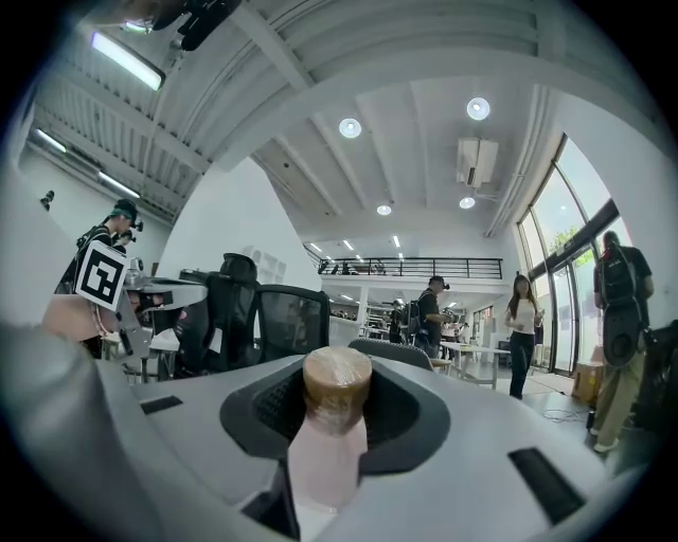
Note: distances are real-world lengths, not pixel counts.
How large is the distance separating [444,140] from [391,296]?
5.644m

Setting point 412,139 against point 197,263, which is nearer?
point 197,263

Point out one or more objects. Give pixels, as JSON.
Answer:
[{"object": "bottle", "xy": [328, 454]}]

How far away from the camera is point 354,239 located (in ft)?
22.096

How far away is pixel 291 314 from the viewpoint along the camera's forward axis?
767 millimetres

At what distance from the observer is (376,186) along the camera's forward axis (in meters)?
5.573

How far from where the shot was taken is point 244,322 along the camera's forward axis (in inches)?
37.01

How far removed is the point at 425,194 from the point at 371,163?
2337 mm

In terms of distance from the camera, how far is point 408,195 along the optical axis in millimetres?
5509

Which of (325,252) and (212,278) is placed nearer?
(212,278)

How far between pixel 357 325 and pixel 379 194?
236.83 inches

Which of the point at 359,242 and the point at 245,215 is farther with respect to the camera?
the point at 359,242

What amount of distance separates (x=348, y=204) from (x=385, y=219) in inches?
68.47

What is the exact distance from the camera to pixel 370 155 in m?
4.406

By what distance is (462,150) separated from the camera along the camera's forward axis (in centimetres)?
287.8

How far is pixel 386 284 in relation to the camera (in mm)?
5827

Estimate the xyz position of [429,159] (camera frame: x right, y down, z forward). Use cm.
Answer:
(276.7, -354.1, 388.2)

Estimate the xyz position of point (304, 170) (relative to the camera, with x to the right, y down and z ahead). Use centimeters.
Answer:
(-120.5, -360.8, 491.7)
